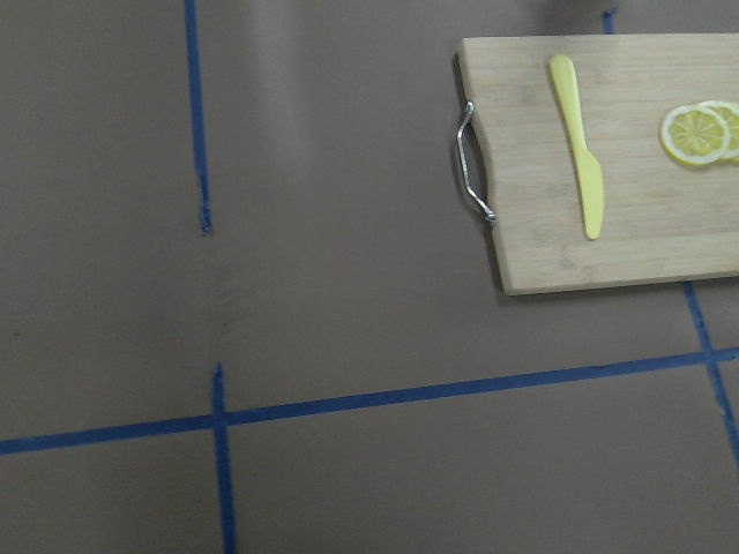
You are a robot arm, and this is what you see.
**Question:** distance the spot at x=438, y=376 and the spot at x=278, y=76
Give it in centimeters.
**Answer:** 30

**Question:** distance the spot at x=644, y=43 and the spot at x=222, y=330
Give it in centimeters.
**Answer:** 47

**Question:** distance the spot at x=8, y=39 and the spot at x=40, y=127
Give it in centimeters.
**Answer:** 9

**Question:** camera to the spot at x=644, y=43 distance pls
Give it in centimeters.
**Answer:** 51

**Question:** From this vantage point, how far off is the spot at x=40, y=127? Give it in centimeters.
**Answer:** 45

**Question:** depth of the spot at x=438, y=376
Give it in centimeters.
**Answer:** 42

